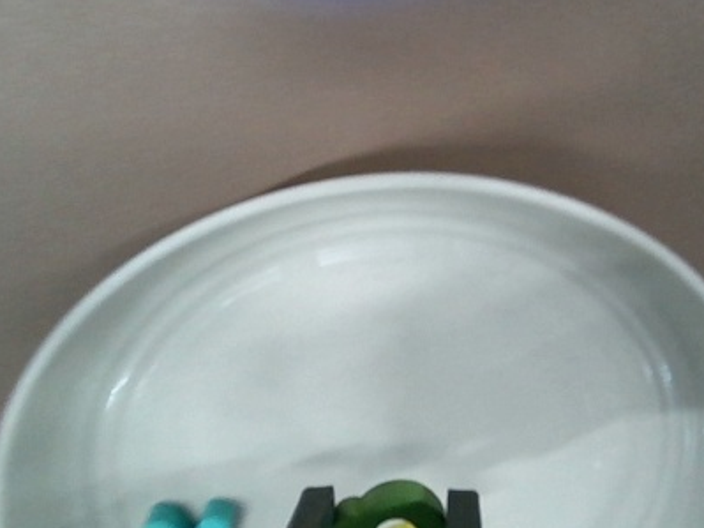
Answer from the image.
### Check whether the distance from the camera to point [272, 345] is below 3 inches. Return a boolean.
False

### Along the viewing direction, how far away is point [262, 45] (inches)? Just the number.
6.0

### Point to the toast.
Toast not visible

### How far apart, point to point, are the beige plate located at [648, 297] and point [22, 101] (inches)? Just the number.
5.8

